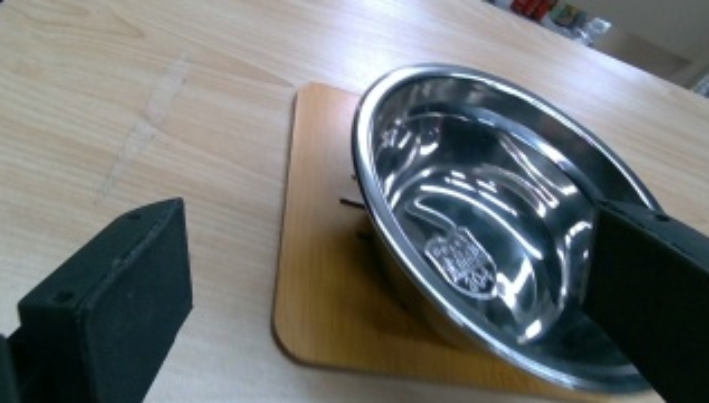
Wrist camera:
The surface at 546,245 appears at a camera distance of 21.1 cm.
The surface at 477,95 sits 21.0 cm from the camera.
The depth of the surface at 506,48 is 36.2 cm.
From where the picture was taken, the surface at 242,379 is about 14.7 cm away.
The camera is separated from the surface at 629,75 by 42.2 cm.
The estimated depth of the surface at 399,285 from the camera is 17.3 cm.
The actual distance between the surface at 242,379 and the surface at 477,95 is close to 14.7 cm.
